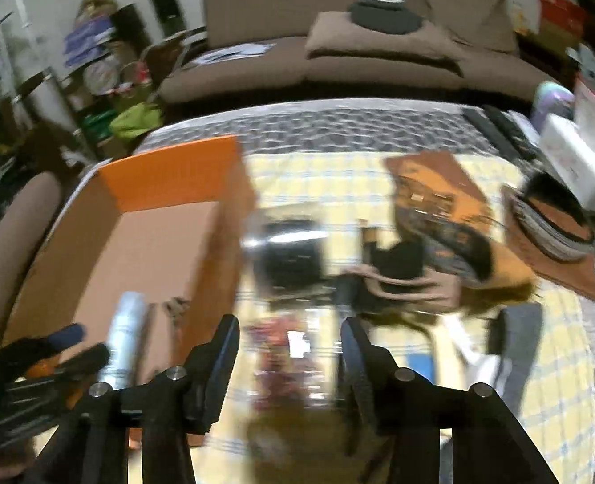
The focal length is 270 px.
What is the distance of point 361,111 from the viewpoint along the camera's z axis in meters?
0.466

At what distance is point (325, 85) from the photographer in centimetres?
85.9

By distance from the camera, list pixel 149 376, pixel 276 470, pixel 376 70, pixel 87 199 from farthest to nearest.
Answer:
1. pixel 376 70
2. pixel 87 199
3. pixel 149 376
4. pixel 276 470

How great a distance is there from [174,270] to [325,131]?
12.64 inches

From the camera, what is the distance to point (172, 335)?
243mm

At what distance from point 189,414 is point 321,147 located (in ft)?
1.309

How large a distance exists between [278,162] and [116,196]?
256 mm

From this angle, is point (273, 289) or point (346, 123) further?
point (346, 123)

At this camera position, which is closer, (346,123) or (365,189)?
(365,189)

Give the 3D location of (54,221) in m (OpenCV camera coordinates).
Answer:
(-0.803, -0.075, 0.643)

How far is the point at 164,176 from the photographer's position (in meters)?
0.320

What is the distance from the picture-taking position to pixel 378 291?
202 millimetres

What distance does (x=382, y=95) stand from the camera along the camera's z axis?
0.848 metres

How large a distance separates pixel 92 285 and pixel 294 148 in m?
0.361

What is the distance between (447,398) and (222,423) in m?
0.190

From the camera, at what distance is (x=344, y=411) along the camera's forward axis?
7.27 inches

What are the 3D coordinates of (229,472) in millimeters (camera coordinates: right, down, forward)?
(-53, 183, 157)

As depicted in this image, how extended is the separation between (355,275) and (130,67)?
1649 millimetres

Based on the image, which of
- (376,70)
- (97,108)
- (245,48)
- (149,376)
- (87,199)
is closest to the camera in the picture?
(149,376)

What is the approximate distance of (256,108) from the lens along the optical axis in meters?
0.530

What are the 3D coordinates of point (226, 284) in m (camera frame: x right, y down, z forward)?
(-0.062, 0.037, 0.232)

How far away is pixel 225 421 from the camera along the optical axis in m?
0.185
